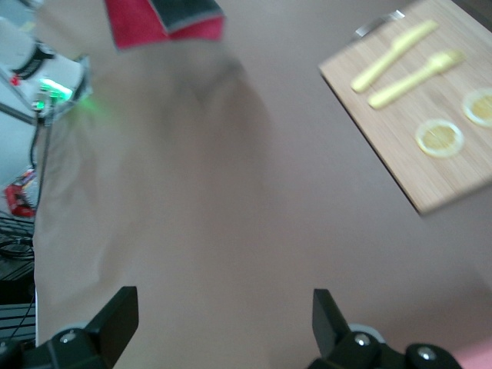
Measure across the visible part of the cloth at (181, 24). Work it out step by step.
Actual size ≈ 20.6 cm
Edges: (110, 24), (223, 24)
Size in pixels = 223 - 110 = 113 px
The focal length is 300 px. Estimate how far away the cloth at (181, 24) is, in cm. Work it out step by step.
Depth = focal length × actual size / size in pixels = 300 × 20.6 / 113 = 54.7 cm
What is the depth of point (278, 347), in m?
0.477
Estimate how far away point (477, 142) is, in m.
0.436
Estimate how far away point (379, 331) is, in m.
0.427
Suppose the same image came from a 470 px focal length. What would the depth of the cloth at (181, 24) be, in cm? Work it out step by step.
Depth = focal length × actual size / size in pixels = 470 × 20.6 / 113 = 85.7 cm
